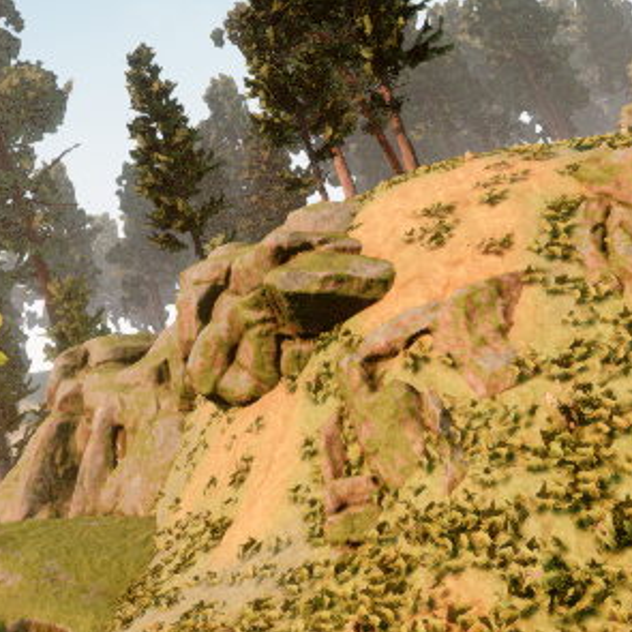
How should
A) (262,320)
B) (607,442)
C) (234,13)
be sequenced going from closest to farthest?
1. (607,442)
2. (262,320)
3. (234,13)

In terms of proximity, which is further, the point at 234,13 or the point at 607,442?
the point at 234,13

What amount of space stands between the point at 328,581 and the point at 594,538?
15.6 feet

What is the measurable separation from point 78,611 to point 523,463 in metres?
11.4

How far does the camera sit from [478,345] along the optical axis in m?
15.3

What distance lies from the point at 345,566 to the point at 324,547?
928mm

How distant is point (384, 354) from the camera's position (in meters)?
16.6

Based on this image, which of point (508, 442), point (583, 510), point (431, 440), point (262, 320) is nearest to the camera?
point (583, 510)

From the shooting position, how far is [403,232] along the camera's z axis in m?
18.6

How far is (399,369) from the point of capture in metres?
16.3

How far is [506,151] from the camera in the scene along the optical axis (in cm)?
2033

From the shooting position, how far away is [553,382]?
1426cm

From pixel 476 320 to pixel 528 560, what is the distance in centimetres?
502

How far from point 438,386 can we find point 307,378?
12.9ft

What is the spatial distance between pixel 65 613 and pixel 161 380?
12.1 metres

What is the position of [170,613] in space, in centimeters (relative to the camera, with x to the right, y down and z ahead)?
(-327, 616, 1596)

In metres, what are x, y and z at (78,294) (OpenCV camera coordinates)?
(-20.75, -1.82, 58.03)

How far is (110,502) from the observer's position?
2702cm

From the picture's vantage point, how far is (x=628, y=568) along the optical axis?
37.3 ft

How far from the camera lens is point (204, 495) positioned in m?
20.2

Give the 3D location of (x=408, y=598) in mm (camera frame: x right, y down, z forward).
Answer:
(1302, 4341, 12675)

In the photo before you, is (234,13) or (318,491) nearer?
(318,491)
